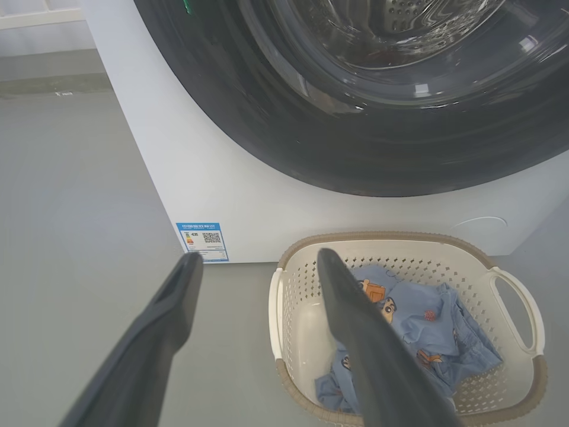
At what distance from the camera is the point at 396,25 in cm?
29.1

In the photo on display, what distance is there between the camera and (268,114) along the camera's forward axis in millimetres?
271

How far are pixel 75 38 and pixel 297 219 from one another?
107.5 centimetres

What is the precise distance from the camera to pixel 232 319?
1.541ft

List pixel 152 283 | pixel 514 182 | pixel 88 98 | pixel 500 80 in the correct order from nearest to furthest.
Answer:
pixel 500 80 → pixel 514 182 → pixel 152 283 → pixel 88 98

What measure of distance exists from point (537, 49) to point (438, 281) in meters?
0.31

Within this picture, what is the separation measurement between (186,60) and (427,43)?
0.24 meters

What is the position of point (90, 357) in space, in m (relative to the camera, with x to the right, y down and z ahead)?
(-0.292, 0.219, 0.424)

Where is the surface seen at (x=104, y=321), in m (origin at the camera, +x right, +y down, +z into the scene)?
(-0.293, 0.177, 0.461)

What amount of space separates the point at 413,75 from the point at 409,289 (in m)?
0.26

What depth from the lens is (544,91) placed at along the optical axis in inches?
10.58

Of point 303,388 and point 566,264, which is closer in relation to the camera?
point 303,388

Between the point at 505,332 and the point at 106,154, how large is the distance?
33.82 inches

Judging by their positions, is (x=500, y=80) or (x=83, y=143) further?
(x=83, y=143)

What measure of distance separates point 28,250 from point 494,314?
784mm

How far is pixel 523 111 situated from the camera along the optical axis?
0.916ft

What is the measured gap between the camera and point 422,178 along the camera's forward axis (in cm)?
32.7

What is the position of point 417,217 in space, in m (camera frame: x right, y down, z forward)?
(0.192, 0.006, 0.439)

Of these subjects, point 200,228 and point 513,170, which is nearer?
point 513,170

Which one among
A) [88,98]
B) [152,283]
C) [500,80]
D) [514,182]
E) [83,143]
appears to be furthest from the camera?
[88,98]

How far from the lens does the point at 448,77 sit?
1.007 feet

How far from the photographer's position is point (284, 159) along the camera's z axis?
308 mm

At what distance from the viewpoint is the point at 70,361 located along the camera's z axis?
420mm
